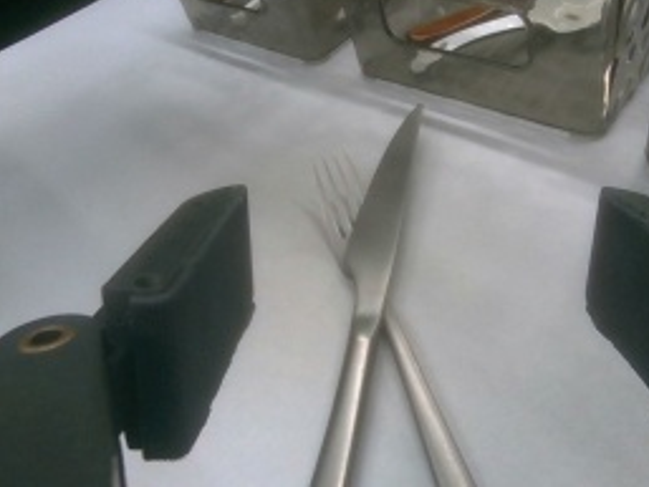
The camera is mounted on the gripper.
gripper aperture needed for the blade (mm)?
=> 18 millimeters.
